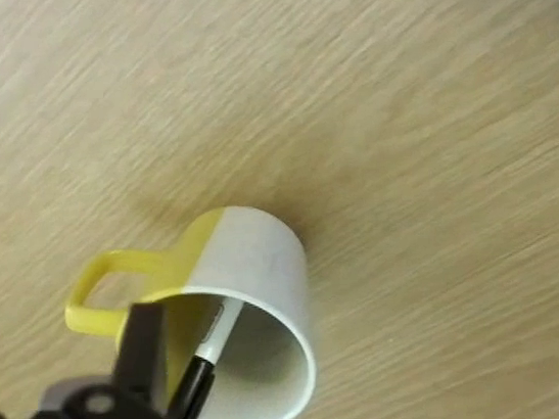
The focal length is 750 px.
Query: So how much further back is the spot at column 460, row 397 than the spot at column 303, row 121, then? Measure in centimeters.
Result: 9.0
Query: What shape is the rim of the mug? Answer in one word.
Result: Round
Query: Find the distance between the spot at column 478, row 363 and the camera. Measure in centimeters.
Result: 46.8
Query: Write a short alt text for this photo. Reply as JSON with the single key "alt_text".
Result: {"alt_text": "A yellow and white mug with a pen or marker in its opening, seen from a robot gripper's camera"}
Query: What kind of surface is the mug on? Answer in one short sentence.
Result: The mug is on a light brown surface with a wood grain.
